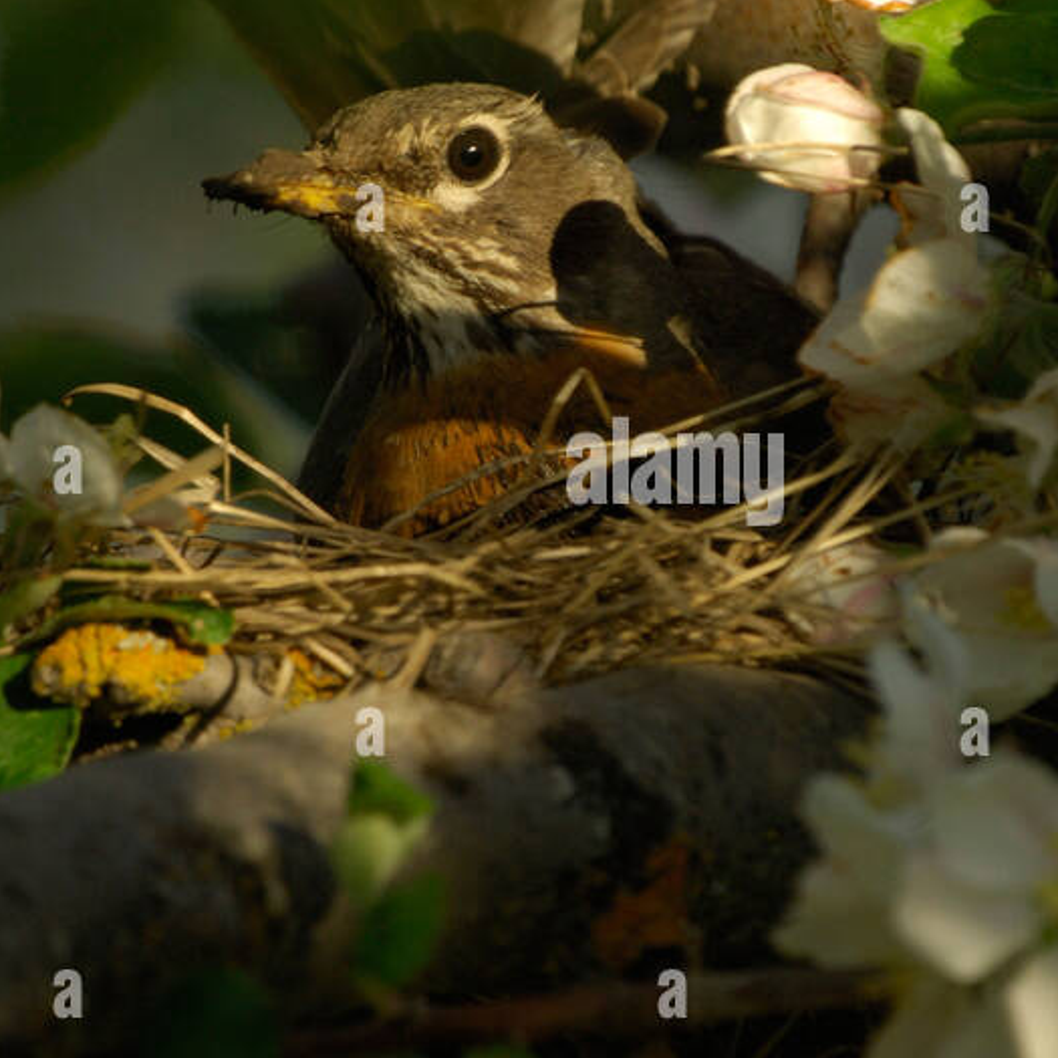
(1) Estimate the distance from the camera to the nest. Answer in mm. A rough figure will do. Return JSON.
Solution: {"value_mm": 312}
